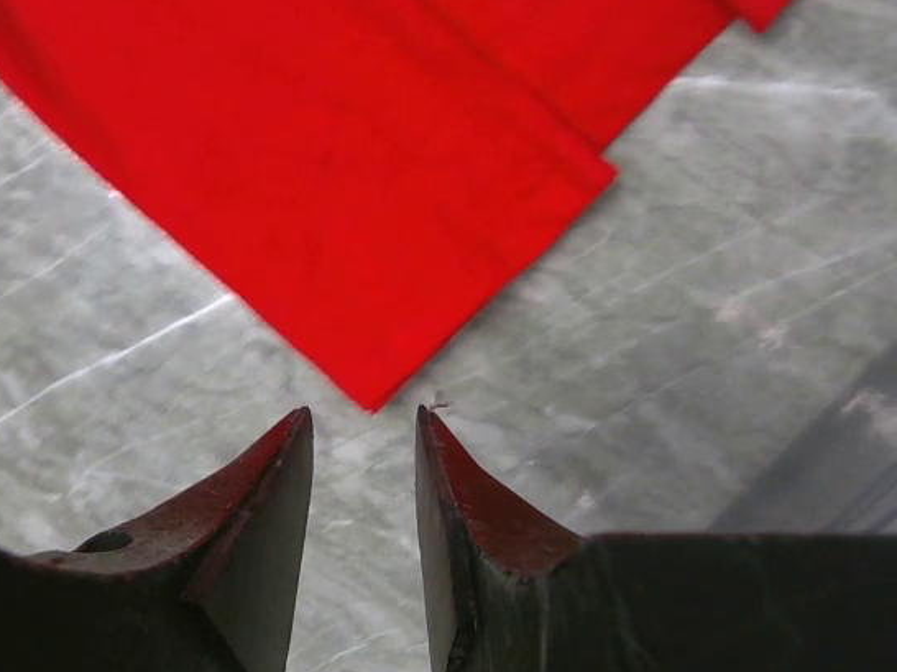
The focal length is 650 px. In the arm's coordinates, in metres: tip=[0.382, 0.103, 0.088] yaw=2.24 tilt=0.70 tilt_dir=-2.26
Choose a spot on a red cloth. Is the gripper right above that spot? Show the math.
Red cloth: pixel (368, 133)
Where the gripper would land: (404, 364)
Offset right in the image: about -0.013 m
Offset up in the image: about 0.074 m
Image right, in the arm's axes = (cos(yaw), sin(yaw)) = (cos(2.24), sin(2.24)) = (-0.620, 0.784)
Image up, in the arm's axes = (-sin(yaw), cos(yaw)) = (-0.784, -0.620)
Move = offset right * image right + offset up * image up = -0.013 * (-0.620, 0.784) + 0.074 * (-0.784, -0.620) = (-0.050, -0.056) m
New position = tip + move = (0.382, 0.103) + (-0.050, -0.056) = (0.332, 0.047) m
Length of the move = sqrt((-0.050)^2 + (-0.056)^2) = 0.075 m
Lined up (within 0.02 m)? 0.075 >= 0.02, so no
